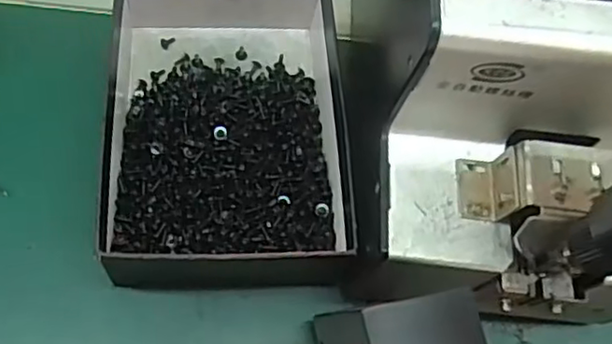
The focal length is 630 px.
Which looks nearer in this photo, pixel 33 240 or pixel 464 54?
pixel 464 54

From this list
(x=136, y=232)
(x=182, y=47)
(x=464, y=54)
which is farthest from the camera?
(x=182, y=47)

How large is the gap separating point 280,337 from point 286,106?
12.1 centimetres

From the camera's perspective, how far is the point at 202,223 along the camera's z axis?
302mm

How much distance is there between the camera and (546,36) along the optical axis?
0.710 ft

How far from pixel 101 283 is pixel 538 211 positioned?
0.641 feet

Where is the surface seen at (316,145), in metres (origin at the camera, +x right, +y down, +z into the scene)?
(0.005, -0.014, 0.337)

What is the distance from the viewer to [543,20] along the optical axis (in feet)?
0.717

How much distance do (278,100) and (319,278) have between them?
9.8cm

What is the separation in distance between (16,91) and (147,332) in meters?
0.152

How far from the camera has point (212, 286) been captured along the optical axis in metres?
0.313

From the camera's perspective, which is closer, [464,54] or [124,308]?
[464,54]

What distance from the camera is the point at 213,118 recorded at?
13.18 inches

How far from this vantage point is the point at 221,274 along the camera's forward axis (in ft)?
1.025

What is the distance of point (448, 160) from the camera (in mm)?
268

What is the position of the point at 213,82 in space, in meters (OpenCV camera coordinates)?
(-0.052, -0.050, 0.348)

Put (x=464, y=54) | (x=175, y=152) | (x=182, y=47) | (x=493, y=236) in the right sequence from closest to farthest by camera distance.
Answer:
1. (x=464, y=54)
2. (x=493, y=236)
3. (x=175, y=152)
4. (x=182, y=47)

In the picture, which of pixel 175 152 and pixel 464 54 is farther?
pixel 175 152

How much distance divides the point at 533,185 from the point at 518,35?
5.8cm

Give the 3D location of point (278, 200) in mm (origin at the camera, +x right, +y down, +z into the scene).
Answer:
(-14, 14, 316)

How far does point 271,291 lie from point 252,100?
103mm

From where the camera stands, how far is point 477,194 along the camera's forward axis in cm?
26.2

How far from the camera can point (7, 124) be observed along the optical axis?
1.065ft
